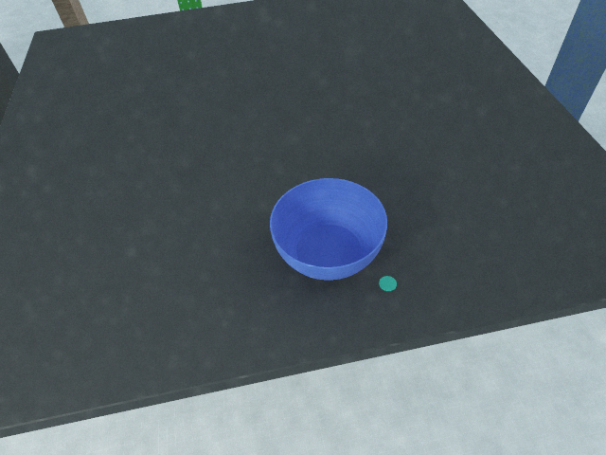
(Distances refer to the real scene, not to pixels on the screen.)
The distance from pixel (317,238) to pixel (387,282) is 127 mm.
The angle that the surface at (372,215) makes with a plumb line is 20 degrees.
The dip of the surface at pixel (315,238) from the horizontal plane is 0 degrees.
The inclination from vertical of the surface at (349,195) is 15 degrees.
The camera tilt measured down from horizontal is 51 degrees.
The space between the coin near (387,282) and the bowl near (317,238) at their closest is 32 mm.
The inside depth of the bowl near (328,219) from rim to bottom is 70 mm.
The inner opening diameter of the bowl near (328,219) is 159 mm.
